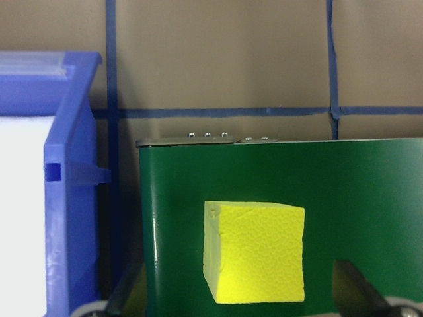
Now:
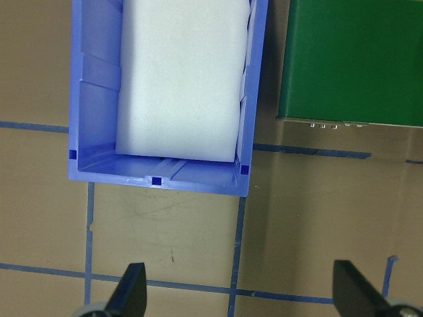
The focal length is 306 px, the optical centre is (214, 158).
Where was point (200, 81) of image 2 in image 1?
[23, 278]
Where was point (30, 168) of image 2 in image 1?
out of view
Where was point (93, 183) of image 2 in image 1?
out of view
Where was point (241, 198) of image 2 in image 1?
out of view
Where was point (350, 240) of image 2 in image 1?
out of view
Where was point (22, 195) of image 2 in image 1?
out of view
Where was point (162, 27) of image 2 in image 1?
out of view
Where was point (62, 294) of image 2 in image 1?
out of view
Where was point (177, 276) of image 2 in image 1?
out of view
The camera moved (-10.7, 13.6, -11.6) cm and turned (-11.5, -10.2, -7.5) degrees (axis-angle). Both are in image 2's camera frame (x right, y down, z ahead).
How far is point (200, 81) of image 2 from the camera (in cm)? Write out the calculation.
Same point in image 1: (23, 278)
Lens distortion: small
With the camera's turn undone = (23, 278) rotated by (11.5, 10.2, 7.5) degrees = (90, 186)
Parallax in x = 90 − 200 = -110 px
Pixels from centre = 90 − 214 = -124 px
Depth = (focal length × move right − pixels from centre × move ahead) / parallax = (306 × (-10.7) − (-124) × (-11.6)) / (-110) = (-3274.2 − 1438.4) / (-110) = -4712.6 / (-110) = 42.8 cm
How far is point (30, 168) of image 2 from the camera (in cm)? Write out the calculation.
Same point in image 1: out of view, so can't triangulate
Depth ≈ 49.7 cm
